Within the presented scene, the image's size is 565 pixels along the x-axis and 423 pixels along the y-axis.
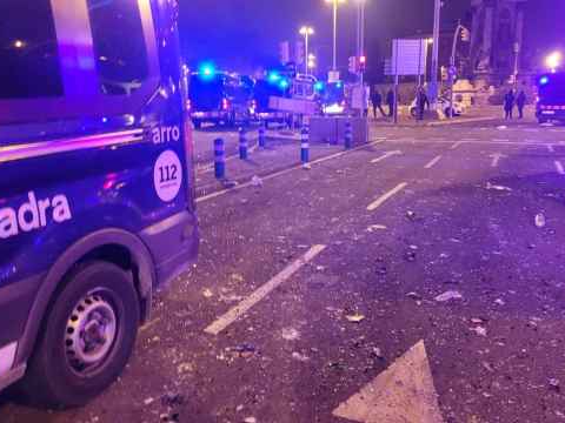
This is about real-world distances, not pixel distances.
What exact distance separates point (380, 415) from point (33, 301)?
86.5 inches

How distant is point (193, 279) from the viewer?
20.0 ft

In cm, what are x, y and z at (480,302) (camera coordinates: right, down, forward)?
(194, 89, 525)

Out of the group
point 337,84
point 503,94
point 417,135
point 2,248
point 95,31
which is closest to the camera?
point 2,248

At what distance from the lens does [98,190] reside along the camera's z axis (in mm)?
3594

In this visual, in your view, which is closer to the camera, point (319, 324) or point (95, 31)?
point (95, 31)

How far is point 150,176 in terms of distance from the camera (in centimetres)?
416

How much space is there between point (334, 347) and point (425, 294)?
4.95ft

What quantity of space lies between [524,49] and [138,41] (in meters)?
79.7

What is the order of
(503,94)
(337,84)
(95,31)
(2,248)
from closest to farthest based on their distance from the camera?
1. (2,248)
2. (95,31)
3. (337,84)
4. (503,94)

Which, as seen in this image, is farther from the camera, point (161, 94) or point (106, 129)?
point (161, 94)

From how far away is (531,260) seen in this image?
6531mm

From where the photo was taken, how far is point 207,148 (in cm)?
1984

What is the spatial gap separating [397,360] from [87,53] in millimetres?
3070

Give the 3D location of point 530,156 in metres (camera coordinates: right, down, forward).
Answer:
(7.62, -1.68, 16.47)

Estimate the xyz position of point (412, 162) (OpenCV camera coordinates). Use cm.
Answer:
(369, -138, 1533)

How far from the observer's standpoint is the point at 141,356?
14.1 feet

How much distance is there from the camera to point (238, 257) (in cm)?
680

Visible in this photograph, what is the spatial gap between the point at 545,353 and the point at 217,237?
4.70m

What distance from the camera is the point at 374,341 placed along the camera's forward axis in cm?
449

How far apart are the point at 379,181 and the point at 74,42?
9.48 metres

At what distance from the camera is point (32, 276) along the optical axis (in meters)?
3.12

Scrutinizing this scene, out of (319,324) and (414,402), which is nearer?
(414,402)
